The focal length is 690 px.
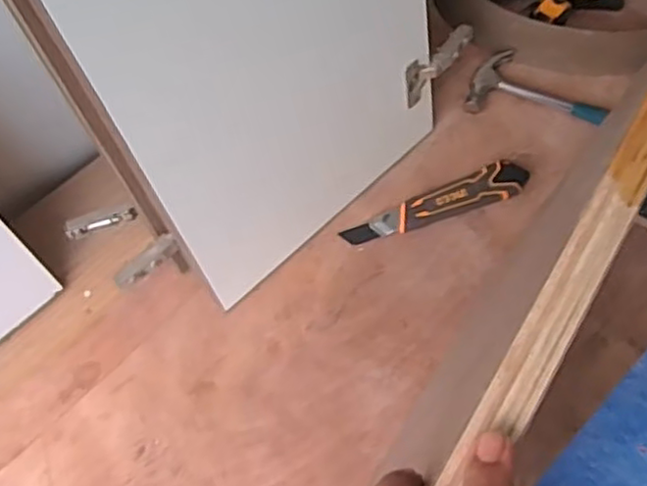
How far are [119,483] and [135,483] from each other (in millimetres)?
16

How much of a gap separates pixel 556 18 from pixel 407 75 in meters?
0.239

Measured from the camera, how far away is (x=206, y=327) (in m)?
0.752

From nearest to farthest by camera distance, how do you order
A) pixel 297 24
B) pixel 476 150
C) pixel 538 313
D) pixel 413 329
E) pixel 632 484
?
pixel 538 313, pixel 297 24, pixel 413 329, pixel 476 150, pixel 632 484

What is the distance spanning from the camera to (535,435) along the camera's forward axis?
2.284 feet

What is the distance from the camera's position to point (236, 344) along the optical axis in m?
0.747

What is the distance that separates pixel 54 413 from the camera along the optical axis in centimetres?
70.7

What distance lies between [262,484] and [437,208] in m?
0.358

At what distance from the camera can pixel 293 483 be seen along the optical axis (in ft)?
2.296

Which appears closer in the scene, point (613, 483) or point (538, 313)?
point (538, 313)

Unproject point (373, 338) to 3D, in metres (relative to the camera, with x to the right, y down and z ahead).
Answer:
(0.056, 0.105, 0.757)

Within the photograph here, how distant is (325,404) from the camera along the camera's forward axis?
28.72 inches

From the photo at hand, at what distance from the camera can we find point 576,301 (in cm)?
28.8

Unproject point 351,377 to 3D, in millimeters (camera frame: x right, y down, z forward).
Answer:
(30, 145, 742)

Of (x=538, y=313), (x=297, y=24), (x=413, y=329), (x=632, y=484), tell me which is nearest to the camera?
(x=538, y=313)

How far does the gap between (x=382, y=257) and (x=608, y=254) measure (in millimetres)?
497

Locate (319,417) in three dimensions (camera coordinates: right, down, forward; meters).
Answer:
(-0.005, 0.184, 0.723)

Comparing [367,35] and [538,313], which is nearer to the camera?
[538,313]

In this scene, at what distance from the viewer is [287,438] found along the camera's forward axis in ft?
2.333

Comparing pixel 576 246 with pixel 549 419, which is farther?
pixel 549 419

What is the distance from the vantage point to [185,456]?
701mm

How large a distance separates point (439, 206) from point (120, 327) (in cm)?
38.4

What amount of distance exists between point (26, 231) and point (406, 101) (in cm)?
45.9
